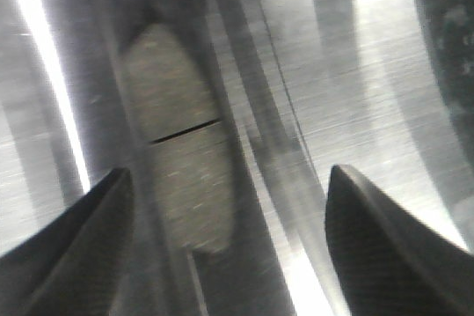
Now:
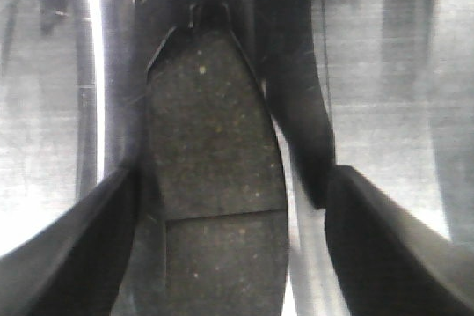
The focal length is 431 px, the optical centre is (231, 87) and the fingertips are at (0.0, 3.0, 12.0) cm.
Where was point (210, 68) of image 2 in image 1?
[153, 42]
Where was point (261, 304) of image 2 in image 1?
[216, 183]
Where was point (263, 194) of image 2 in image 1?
[202, 112]
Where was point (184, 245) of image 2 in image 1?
[161, 156]
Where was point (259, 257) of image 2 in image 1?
[208, 153]
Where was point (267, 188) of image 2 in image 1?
[204, 108]
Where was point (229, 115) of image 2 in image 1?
[171, 67]
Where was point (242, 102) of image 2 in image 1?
[177, 57]
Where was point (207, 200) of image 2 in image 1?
[170, 124]
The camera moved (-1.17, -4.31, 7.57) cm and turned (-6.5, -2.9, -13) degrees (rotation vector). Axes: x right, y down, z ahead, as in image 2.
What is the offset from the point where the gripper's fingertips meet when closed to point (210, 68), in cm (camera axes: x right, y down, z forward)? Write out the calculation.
Match in image 1: (153, 42)
Lens distortion: small
Corrected for the turn = (153, 42) rotated by (6.5, 2.9, 13) degrees = (192, -22)
Parallax in y = -22 - 68 = -90 px
Pixels from centre = -22 - 87 = -109 px
Depth = (focal length * move down - pixels from centre * move ahead) / parallax = (431 * (-4.31) - (-109) * 7.57) / (-90) = (-1857.61 - (-825.13)) / (-90) = -1032.48 / (-90) = 11.5 cm
Right of the camera = (x - centre x) * depth / focal length = (210 - 231) * 11.5 / 431 = -0.6 cm
Down from the camera = (y - centre y) * depth / focal length = (68 - 87) * 11.5 / 431 = -0.5 cm
Offset = (right, down, depth) - fingertips = (-0.6, -0.5, 11.5) - (0.0, 3.0, 12.0) = (-0.6, -3.5, -0.5) cm
Between the fingers? no
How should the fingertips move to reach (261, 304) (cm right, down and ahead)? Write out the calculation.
Match in image 1: (216, 183)
Lens distortion: small
Corrected for the turn = (216, 183) rotated by (6.5, 2.9, 13) degrees = (222, 130)
Parallax in y = 130 - 304 = -174 px
Pixels from centre = 130 - 87 = 43 px
Depth = (focal length * move down - pixels from centre * move ahead) / parallax = (431 * (-4.31) - 43 * 7.57) / (-174) = (-1857.61 - 325.51) / (-174) = -2183.12 / (-174) = 12.5 cm
Right of the camera = (x - centre x) * depth / focal length = (261 - 231) * 12.5 / 431 = 0.9 cm
Down from the camera = (y - centre y) * depth / focal length = (304 - 87) * 12.5 / 431 = 6.3 cm
Offset = (right, down, depth) - fingertips = (0.9, 6.3, 12.5) - (0.0, 3.0, 12.0) = (0.9, 3.3, 0.5) cm
Between the fingers? no
